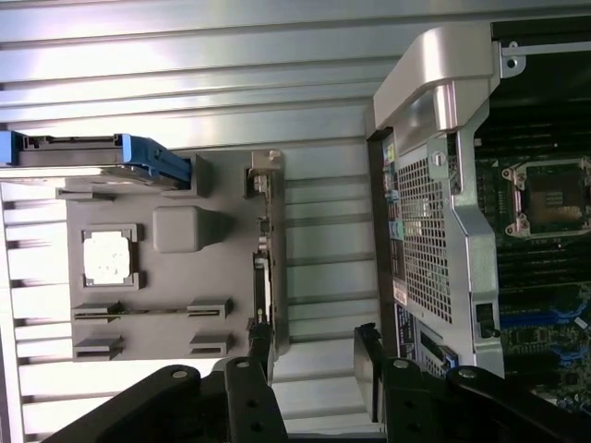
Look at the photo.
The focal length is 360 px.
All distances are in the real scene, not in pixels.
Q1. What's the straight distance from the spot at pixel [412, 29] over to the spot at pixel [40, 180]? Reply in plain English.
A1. That's roughly 356 mm.

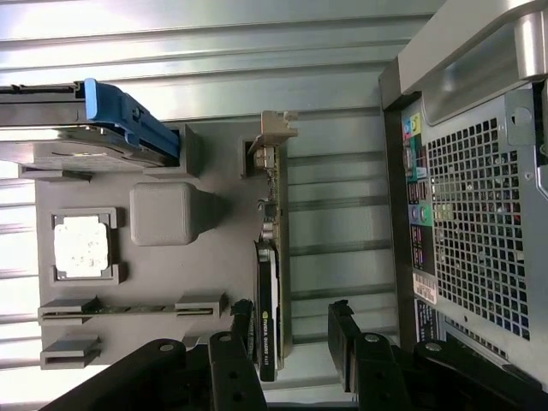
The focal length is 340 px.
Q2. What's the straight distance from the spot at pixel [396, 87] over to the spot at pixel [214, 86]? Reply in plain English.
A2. That's roughly 152 mm.

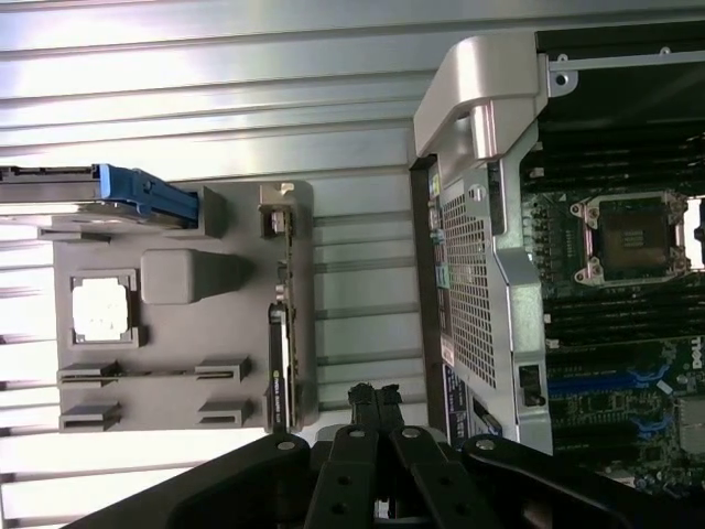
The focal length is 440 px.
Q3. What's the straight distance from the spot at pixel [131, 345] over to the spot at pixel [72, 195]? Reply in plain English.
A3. That's roughly 173 mm.

